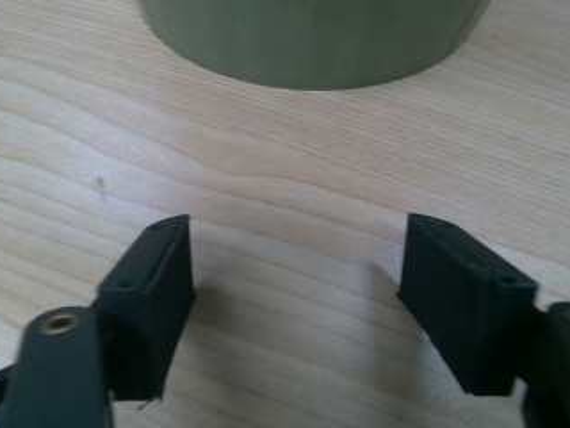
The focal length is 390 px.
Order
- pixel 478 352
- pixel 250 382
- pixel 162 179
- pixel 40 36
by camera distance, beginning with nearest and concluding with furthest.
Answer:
pixel 478 352, pixel 250 382, pixel 162 179, pixel 40 36

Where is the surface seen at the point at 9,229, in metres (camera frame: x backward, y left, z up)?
(-0.112, 0.083, -0.005)

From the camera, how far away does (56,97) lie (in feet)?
0.464

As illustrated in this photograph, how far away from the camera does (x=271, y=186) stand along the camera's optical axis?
0.124 metres

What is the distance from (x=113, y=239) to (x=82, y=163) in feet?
0.108

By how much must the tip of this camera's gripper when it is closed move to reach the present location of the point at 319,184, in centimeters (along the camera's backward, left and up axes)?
(-1.3, -0.8, 1.6)

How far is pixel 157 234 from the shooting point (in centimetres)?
8.1

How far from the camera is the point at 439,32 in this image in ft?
0.454

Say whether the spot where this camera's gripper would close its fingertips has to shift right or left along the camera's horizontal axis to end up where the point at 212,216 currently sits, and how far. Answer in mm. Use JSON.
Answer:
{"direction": "left", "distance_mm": 25}

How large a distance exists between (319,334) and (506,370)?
0.044 m

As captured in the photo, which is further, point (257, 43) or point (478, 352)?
point (257, 43)

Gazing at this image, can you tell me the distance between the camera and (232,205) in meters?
0.120

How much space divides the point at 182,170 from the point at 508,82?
0.130 m

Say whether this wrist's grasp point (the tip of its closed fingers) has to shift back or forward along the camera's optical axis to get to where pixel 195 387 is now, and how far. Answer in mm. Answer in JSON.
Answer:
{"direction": "back", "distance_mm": 20}

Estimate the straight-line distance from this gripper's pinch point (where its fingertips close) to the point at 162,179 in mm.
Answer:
48

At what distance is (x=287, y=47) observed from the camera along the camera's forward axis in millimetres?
131

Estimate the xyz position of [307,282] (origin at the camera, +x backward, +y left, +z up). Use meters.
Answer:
(-0.108, -0.006, -0.019)

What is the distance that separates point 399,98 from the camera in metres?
0.147

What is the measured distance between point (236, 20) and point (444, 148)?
82 millimetres

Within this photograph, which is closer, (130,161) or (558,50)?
(130,161)

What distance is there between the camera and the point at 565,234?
0.120m

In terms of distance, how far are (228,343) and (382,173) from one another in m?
0.072

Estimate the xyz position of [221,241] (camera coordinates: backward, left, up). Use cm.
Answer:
(-11.3, 1.9, -0.8)

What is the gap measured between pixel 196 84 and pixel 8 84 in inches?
2.89

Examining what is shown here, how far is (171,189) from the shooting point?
0.400 feet

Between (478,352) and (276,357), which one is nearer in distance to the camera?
(478,352)

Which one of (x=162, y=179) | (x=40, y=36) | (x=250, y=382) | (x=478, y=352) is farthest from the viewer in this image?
(x=40, y=36)
